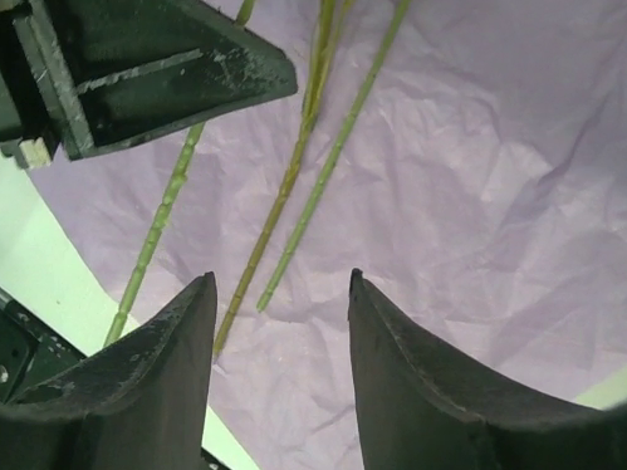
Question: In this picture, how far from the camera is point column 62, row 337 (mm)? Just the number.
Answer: 406

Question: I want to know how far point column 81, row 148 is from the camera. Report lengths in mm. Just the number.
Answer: 176

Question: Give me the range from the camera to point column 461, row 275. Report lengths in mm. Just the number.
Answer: 332

